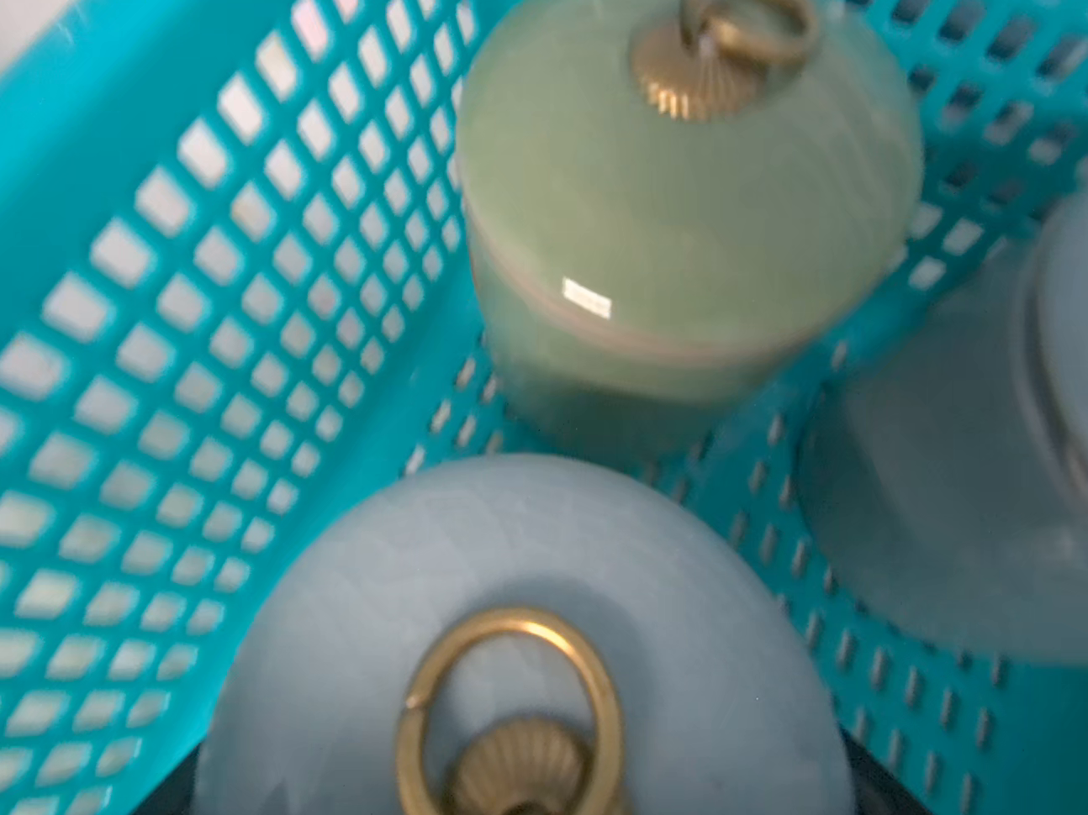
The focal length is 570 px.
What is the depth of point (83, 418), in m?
0.10
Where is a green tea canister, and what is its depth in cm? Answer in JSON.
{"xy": [683, 202], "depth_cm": 8.6}
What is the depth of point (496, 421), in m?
0.17
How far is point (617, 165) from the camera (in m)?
0.09
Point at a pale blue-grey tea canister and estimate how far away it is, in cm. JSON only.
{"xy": [520, 611], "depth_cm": 6.2}
